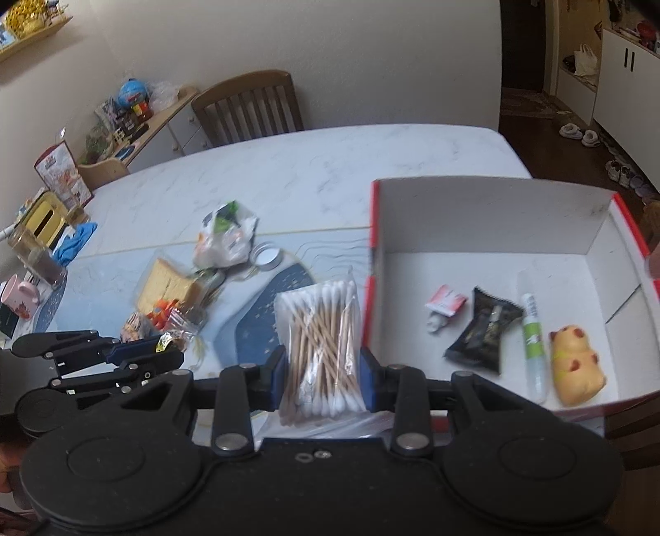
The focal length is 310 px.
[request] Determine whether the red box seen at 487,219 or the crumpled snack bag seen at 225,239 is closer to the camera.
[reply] red box
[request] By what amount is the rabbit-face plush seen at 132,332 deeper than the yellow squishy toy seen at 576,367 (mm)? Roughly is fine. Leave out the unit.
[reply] 153
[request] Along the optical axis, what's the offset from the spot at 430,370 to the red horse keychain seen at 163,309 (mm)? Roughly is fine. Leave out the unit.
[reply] 64
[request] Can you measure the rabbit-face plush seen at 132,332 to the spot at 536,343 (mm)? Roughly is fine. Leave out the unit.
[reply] 458
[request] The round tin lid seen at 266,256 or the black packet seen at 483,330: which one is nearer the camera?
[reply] black packet
